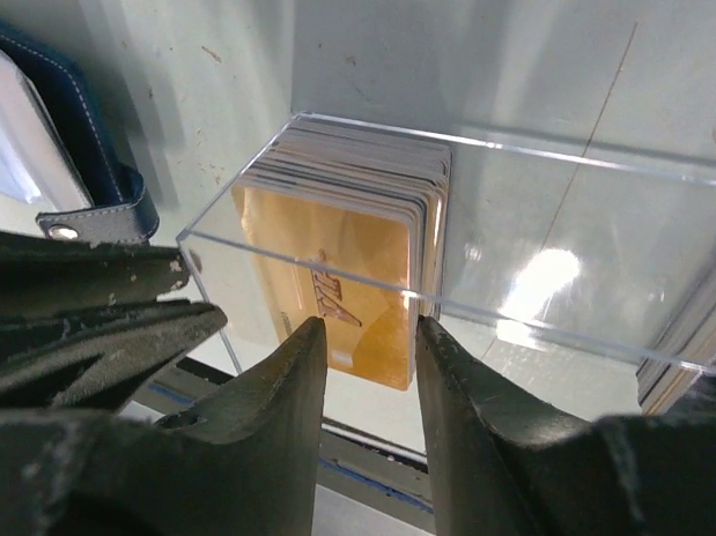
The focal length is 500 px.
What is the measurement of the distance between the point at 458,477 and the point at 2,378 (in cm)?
9.2

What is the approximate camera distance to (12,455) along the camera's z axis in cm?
3.3

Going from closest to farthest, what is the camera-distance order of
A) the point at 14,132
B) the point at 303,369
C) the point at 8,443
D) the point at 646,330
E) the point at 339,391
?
the point at 8,443 < the point at 303,369 < the point at 646,330 < the point at 14,132 < the point at 339,391

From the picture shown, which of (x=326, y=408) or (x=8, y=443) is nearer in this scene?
(x=8, y=443)

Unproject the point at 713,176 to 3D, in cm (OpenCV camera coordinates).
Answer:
(9.4, -2.4, 12.8)

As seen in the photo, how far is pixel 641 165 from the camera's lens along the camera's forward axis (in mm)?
134

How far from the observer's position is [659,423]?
33mm

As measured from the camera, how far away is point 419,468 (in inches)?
13.59

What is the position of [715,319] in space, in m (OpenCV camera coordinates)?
(0.100, 0.014, 0.134)

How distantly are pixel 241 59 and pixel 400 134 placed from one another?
0.057 metres

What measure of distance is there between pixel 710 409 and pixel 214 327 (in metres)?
0.150

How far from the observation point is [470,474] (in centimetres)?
6.4

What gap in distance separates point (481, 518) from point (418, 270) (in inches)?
3.43

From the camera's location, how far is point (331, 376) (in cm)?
29.4

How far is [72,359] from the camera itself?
117 millimetres

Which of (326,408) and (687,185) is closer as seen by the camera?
(687,185)

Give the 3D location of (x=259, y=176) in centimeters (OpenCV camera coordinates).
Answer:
(-2.8, -2.6, 14.3)

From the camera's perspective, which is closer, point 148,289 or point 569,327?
point 148,289

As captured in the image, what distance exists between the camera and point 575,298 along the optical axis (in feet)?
0.582

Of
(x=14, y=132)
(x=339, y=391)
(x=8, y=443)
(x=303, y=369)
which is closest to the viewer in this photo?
(x=8, y=443)

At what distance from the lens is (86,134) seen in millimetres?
181

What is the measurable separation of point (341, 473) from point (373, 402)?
0.134m

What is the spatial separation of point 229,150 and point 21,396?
0.112m
